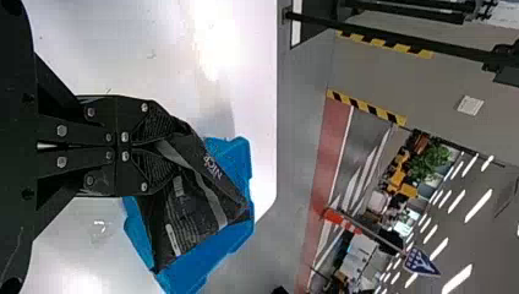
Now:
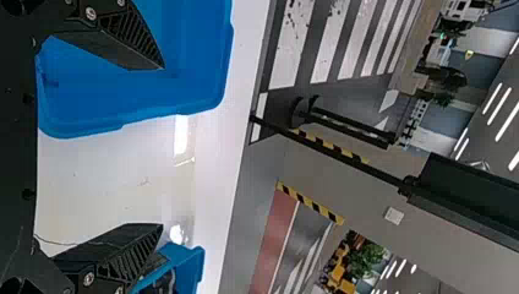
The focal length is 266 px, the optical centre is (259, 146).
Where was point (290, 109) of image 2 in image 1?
[333, 1]
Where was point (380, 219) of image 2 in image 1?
[452, 112]
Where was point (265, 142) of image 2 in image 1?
[308, 44]
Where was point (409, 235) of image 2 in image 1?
[489, 126]
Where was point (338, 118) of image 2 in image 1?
[396, 0]
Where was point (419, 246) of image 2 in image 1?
[502, 137]
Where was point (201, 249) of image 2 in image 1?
[244, 140]
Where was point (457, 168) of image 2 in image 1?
out of view
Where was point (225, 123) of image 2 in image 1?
out of view
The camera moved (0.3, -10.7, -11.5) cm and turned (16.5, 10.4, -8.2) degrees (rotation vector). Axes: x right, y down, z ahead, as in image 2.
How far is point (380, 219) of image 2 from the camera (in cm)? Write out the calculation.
Match in image 1: (452, 112)
Lens distortion: small
Corrected for the turn = (452, 112) rotated by (-16.5, -10.4, 8.2) degrees = (386, 211)
Disparity in y = 211 - 219 = -8 px, too small to triangulate
Depth ≈ 236.4 cm
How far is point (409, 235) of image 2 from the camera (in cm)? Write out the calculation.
Match in image 1: (489, 126)
Lens distortion: small
Corrected for the turn = (489, 126) rotated by (-16.5, -10.4, 8.2) degrees = (417, 228)
Disparity in x = 417 - 409 = 8 px, too small to triangulate
Depth ≈ 224.6 cm
